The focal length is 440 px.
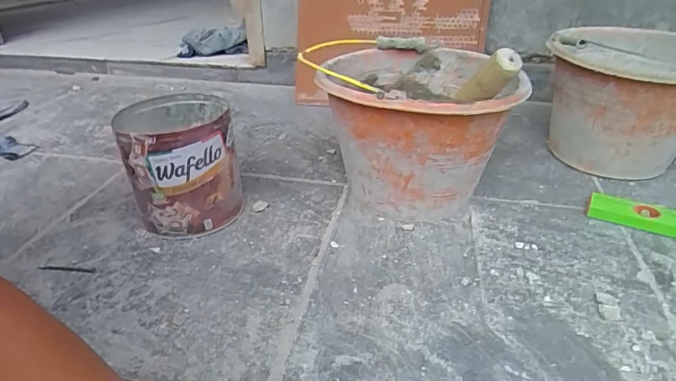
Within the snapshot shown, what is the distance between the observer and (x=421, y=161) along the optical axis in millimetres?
556

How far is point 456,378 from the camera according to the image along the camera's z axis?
41.8 cm

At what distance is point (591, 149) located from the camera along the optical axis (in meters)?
0.723

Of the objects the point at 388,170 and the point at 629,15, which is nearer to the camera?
the point at 388,170

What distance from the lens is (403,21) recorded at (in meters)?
0.957

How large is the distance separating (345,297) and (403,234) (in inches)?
5.68

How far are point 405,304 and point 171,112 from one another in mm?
445

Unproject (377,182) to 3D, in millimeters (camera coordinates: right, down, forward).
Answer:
(55, -12, 610)

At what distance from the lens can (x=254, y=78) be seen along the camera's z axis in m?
1.192

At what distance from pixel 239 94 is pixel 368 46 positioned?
50.0 centimetres

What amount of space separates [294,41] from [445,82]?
58.1 cm

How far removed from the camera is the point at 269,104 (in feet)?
3.428

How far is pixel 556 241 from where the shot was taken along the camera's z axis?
593 mm

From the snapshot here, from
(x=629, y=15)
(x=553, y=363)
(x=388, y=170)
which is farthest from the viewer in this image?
(x=629, y=15)

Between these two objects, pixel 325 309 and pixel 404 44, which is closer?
pixel 325 309

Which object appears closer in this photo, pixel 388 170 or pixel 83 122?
pixel 388 170

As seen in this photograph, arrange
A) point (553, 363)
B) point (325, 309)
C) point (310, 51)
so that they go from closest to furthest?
point (553, 363)
point (325, 309)
point (310, 51)

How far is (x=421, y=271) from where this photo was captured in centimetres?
54.4

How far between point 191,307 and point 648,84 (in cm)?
67.4

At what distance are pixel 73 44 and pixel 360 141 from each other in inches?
70.11

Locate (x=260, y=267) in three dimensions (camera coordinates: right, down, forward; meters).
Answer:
(-0.098, 0.097, 0.555)

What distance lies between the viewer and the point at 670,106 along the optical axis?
0.630m

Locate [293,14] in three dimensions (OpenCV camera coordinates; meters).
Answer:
(-0.115, -0.451, 1.129)
